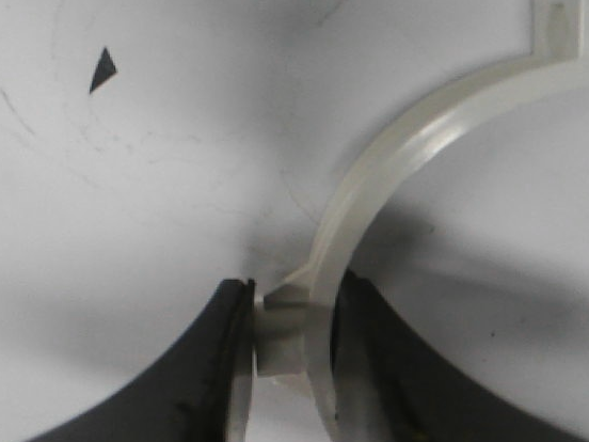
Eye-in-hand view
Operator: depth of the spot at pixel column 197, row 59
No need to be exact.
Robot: 0.12 m
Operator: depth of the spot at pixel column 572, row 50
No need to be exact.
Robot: 0.11 m
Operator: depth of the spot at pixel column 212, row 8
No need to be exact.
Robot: 0.12 m
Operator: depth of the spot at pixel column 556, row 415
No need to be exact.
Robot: 0.15 m
